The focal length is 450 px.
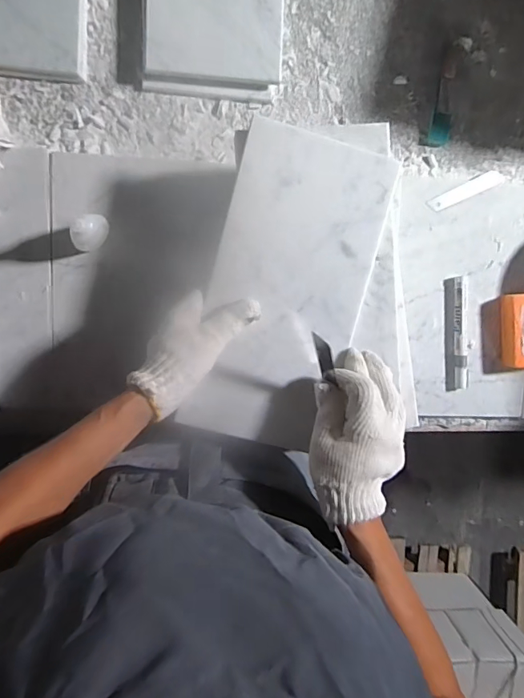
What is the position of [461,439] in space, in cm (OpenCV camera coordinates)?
(63.6, 28.8, 142.9)

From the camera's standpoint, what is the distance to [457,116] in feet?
1.859

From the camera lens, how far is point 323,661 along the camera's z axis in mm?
231

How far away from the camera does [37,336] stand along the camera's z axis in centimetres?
53.9

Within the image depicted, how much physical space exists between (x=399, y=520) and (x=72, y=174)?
1.415 m

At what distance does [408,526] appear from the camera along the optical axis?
58.61 inches

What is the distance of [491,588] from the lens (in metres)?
1.483

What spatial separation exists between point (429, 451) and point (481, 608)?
44.8 cm

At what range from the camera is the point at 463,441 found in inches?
56.28

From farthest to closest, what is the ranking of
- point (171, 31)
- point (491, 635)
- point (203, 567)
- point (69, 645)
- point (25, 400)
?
1. point (491, 635)
2. point (25, 400)
3. point (171, 31)
4. point (203, 567)
5. point (69, 645)

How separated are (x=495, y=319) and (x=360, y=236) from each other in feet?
0.870

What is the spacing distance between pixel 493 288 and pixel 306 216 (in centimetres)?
29.9

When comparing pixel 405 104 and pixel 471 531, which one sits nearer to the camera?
pixel 405 104

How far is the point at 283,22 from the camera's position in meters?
0.514

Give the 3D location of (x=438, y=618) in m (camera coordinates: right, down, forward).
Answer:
(0.463, 0.707, 1.173)

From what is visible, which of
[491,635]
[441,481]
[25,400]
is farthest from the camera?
[441,481]

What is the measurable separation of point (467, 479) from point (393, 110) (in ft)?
4.155

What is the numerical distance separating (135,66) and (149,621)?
1.833ft

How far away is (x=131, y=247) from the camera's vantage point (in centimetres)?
54.7

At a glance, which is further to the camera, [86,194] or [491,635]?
[491,635]

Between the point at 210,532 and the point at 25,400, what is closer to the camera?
the point at 210,532

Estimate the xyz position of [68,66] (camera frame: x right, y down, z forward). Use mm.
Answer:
(-216, -315, 500)

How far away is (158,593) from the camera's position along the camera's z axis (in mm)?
242
